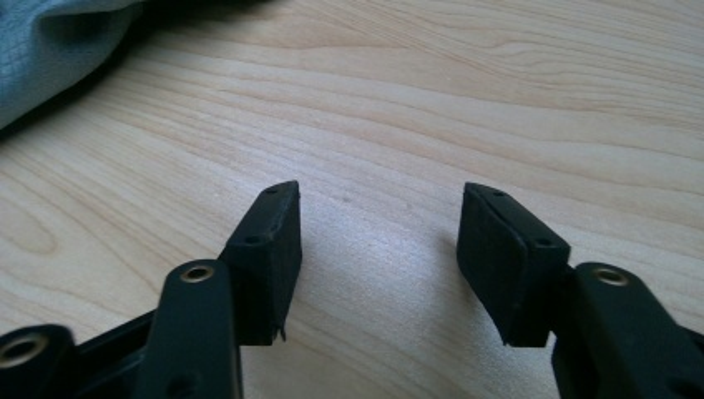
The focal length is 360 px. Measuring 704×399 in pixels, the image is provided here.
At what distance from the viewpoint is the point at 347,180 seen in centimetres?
12.1

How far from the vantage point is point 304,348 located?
95 millimetres

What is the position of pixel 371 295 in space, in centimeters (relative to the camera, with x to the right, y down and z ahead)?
(0.6, 2.7, 10.2)

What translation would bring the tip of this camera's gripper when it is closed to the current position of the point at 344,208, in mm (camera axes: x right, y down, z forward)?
(-11, -4, 4)

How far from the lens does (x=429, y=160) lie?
4.94 inches

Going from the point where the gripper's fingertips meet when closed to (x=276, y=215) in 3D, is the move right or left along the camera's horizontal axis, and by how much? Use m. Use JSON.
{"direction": "left", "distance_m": 0.025}

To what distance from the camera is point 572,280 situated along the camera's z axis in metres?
0.063

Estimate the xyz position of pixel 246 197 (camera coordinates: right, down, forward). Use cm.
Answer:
(-3.4, -0.1, 11.8)

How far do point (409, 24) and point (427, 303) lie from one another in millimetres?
126

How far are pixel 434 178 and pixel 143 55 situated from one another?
132mm

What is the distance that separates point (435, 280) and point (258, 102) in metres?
0.092

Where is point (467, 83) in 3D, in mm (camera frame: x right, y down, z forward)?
(47, -46, 144)

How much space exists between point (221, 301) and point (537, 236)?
0.057 metres

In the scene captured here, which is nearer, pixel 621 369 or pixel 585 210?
pixel 621 369

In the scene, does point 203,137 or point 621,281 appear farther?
point 203,137

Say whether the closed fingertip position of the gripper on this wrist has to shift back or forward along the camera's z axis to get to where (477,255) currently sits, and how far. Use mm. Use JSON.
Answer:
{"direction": "back", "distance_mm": 29}

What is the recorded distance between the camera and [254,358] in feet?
0.308

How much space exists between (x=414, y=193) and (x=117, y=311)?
0.308 ft

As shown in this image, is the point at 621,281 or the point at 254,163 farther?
the point at 254,163

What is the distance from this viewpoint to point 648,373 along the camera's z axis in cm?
4.5

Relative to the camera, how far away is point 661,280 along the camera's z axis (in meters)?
0.105

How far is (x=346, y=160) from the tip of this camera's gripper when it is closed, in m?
0.026

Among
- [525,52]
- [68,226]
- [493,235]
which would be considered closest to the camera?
[493,235]

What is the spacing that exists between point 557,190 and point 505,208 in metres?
0.056

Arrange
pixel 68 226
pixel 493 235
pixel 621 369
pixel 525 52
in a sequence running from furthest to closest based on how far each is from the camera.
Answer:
pixel 525 52 > pixel 68 226 > pixel 493 235 > pixel 621 369

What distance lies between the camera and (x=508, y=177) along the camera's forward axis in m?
0.122

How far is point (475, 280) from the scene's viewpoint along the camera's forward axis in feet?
0.281
